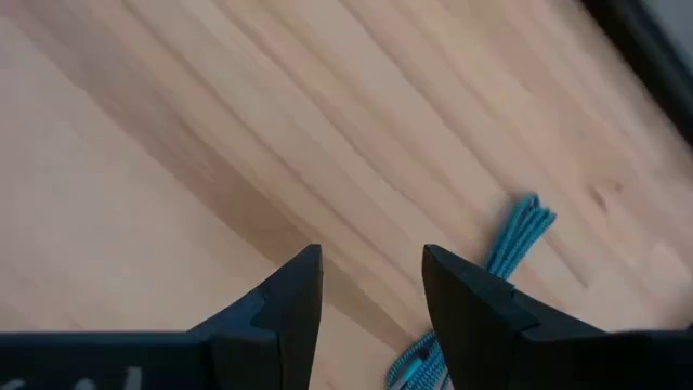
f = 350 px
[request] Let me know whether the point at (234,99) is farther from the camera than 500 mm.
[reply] No.
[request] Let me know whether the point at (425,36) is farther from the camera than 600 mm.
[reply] No.
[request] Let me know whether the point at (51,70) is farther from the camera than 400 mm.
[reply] No.
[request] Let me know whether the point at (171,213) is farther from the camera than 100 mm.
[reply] Yes.
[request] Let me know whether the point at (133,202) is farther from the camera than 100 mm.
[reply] Yes.
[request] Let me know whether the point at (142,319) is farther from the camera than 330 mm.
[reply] No.
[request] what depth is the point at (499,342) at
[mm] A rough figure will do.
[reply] Approximately 65 mm.
